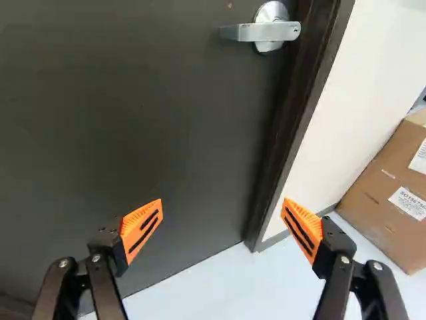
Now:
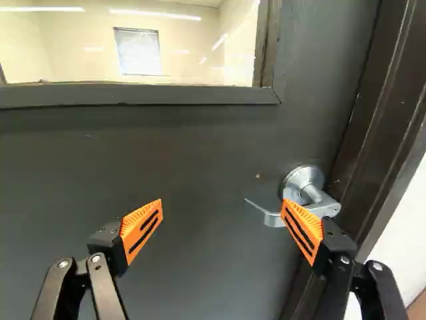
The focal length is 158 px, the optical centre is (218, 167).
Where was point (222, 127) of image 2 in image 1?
out of view
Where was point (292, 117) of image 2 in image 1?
out of view
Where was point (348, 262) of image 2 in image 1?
on the gripper
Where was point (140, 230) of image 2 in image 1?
on the gripper
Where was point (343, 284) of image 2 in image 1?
on the gripper
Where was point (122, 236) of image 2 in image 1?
on the gripper
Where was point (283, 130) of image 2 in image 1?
out of view
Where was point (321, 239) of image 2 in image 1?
on the gripper
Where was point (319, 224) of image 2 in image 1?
on the gripper
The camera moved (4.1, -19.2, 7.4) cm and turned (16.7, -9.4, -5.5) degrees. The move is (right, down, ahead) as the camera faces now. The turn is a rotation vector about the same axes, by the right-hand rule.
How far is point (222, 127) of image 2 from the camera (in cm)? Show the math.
In image 1: out of view, so can't triangulate
Depth by eye ≈ 22.1 cm
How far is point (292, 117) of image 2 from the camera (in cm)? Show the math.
In image 1: out of view, so can't triangulate
Depth by eye ≈ 24.0 cm
